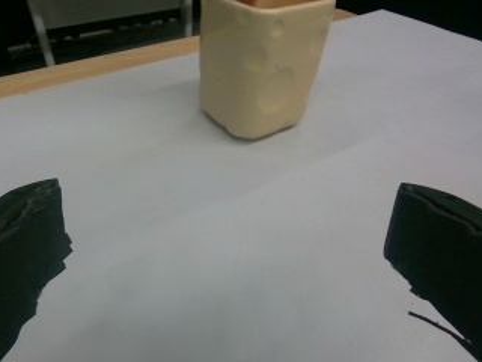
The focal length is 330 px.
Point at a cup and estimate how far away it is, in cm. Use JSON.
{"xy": [264, 36], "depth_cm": 22.4}
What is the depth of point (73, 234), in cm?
21.9
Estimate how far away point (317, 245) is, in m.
0.216
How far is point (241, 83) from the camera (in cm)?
25.2
